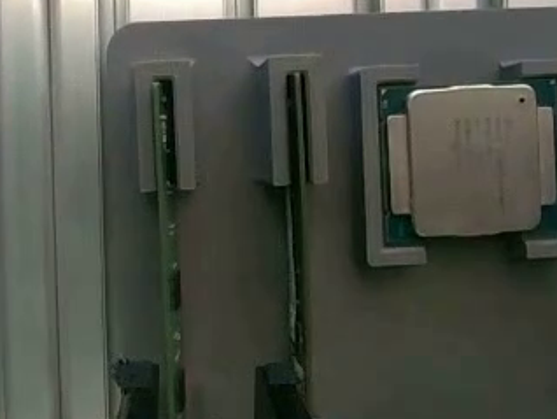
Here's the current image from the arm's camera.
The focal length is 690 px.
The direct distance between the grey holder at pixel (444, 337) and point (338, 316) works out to 34 mm.
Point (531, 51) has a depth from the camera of 223 mm.
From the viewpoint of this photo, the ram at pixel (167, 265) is 187 mm away.
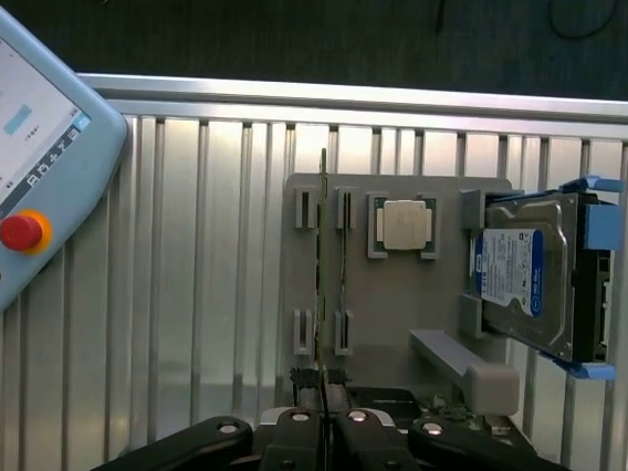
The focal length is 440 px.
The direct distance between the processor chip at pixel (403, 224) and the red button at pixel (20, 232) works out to 316 mm.
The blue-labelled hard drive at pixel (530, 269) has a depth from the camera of 300 mm.
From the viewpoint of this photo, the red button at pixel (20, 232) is 337 mm away.
